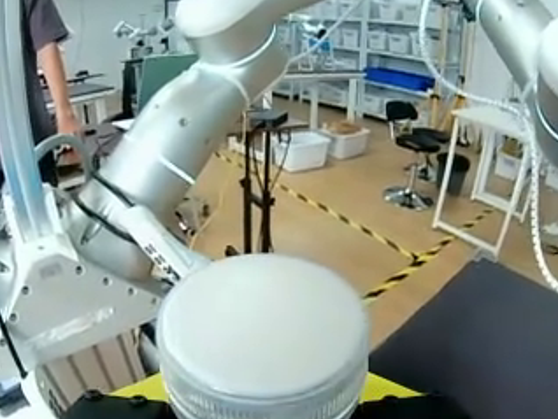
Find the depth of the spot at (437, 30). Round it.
about 3.5 m
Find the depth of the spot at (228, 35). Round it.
about 0.4 m
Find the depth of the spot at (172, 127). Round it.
about 0.5 m
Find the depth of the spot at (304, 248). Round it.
about 1.9 m
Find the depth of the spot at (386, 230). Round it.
about 2.1 m
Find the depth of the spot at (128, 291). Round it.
about 0.4 m
